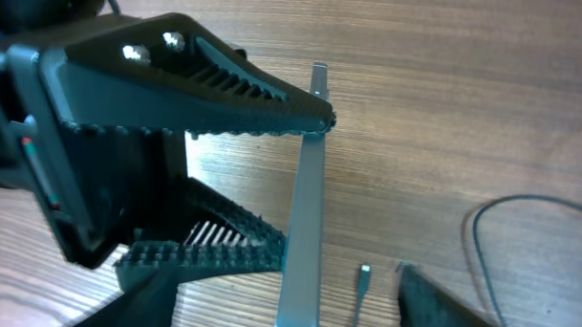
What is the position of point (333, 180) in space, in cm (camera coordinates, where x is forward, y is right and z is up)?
(38.4, 5.2, -2.1)

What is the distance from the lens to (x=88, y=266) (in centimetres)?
14.2

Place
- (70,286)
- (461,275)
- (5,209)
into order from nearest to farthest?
(461,275) → (70,286) → (5,209)

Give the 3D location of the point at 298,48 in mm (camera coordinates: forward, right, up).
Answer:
(421, 10, 156)

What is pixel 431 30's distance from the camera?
405mm

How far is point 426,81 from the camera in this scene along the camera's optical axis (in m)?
0.39

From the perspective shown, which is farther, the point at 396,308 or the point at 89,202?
the point at 396,308

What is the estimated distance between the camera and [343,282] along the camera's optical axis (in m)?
0.36

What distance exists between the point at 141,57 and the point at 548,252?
435mm

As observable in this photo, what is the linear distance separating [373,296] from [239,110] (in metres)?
0.33

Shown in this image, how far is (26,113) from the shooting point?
0.10m

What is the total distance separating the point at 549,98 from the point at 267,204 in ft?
1.20

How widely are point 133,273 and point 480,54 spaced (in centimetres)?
44.4

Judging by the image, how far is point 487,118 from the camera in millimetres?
377

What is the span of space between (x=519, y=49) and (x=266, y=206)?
0.37 m

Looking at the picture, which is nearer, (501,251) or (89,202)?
(89,202)

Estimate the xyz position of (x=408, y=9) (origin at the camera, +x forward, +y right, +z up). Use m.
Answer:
(0.414, 0.157, 0.206)

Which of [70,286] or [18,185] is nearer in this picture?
[18,185]

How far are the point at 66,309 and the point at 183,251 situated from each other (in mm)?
372

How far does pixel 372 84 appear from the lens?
1.315 ft

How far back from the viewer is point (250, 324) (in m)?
0.36

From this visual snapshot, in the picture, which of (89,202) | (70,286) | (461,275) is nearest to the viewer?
(89,202)

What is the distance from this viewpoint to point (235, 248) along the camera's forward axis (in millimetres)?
148
